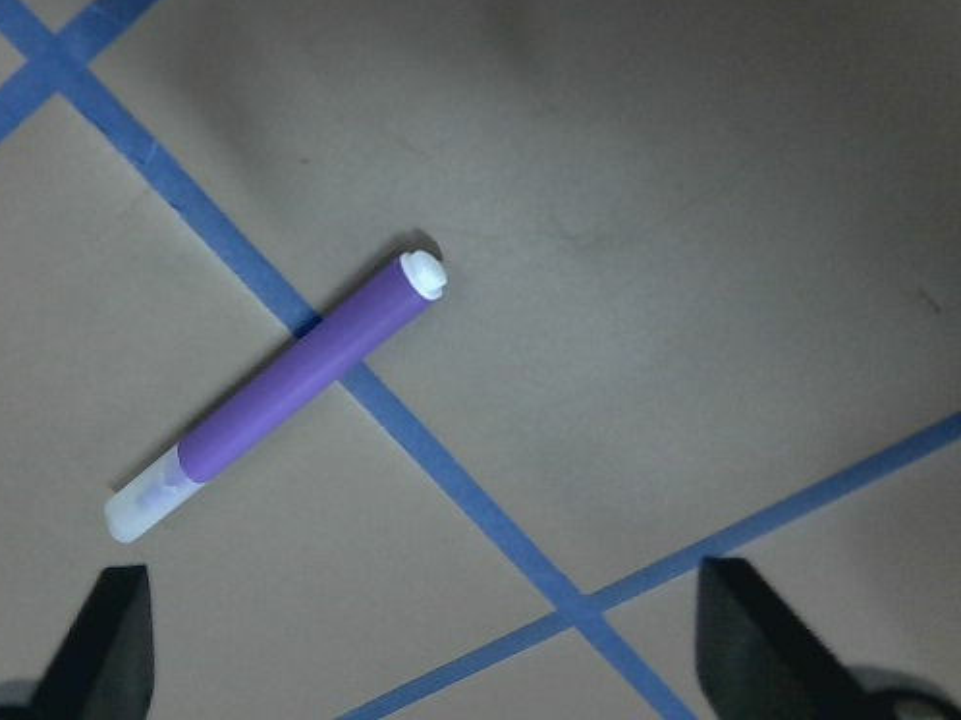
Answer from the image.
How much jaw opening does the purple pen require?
about 14 mm
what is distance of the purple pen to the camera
about 222 mm
